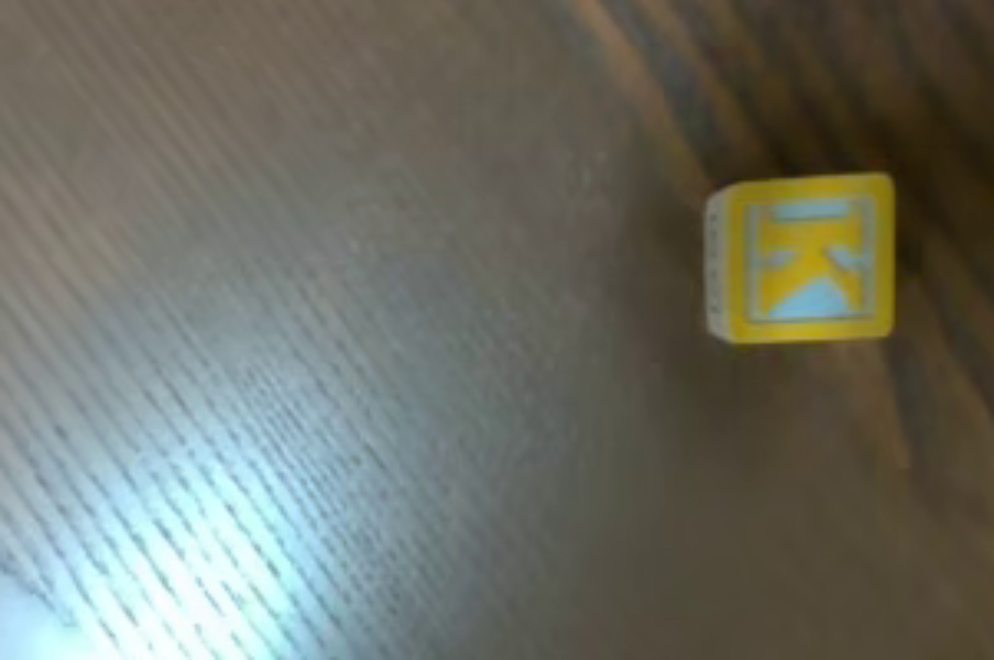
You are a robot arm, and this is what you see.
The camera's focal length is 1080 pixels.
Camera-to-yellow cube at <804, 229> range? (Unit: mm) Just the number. 198
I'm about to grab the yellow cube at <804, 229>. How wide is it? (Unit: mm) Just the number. 33
